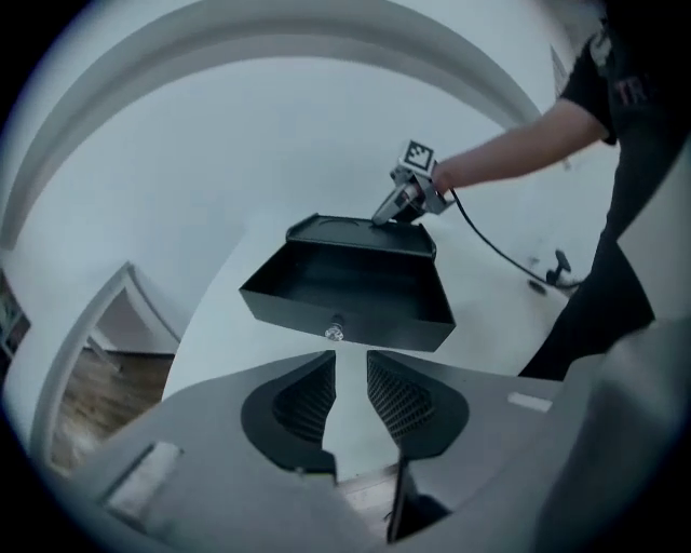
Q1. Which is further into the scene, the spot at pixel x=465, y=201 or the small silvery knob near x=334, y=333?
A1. spot at pixel x=465, y=201

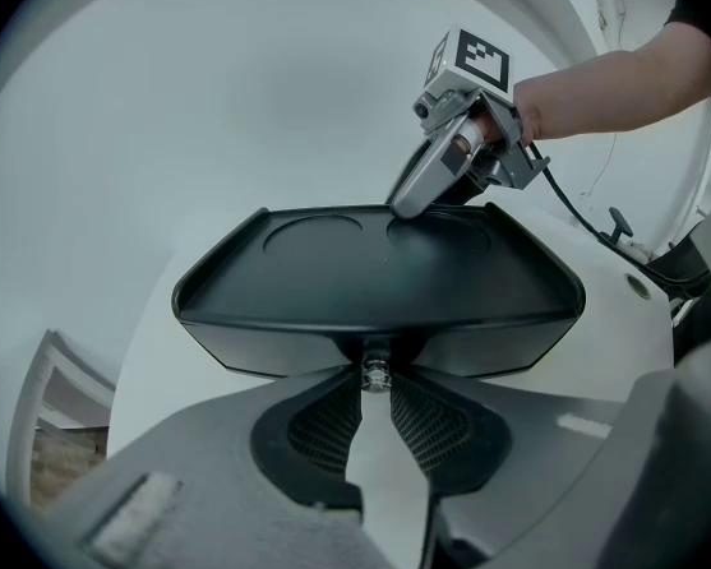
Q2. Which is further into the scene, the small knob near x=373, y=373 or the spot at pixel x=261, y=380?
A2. spot at pixel x=261, y=380

